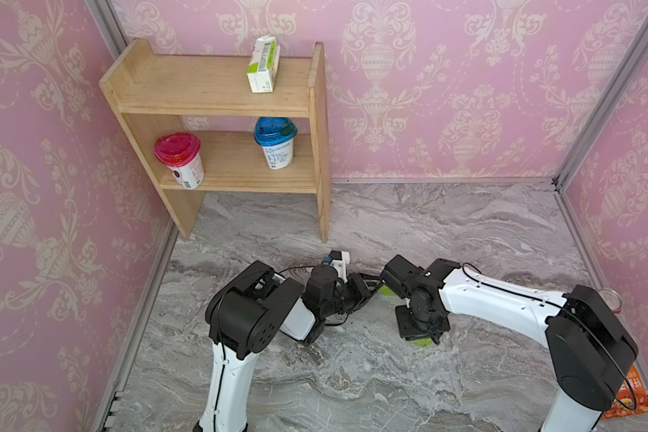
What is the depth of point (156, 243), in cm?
111.7
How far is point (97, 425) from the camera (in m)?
0.843
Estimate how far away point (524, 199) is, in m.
1.188
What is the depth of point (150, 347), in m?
0.904
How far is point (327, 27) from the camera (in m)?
0.893
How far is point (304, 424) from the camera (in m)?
0.801
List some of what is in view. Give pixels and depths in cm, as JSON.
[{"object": "red cola can", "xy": [613, 301], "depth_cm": 84.5}, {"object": "wooden shelf unit", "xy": [195, 124], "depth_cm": 110.6}, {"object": "pink lid cup", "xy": [180, 151], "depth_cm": 84.2}, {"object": "white green carton box", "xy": [261, 69], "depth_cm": 76.5}, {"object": "blue lid cup", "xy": [275, 135], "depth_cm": 88.9}]
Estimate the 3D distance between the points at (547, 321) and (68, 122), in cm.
90.4
